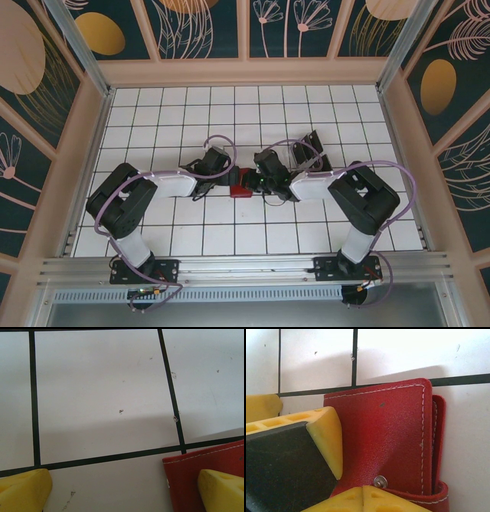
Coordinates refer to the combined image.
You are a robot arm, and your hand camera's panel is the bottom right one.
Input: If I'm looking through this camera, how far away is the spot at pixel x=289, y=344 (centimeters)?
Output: 17.2 cm
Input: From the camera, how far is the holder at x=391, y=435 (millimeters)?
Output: 92 mm
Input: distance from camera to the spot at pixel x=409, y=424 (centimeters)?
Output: 8.6 cm
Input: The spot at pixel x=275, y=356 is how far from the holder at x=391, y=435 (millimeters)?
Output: 161 mm
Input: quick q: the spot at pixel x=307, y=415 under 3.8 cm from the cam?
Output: no
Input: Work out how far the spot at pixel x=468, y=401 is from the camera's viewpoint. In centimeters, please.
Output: 8.5 cm
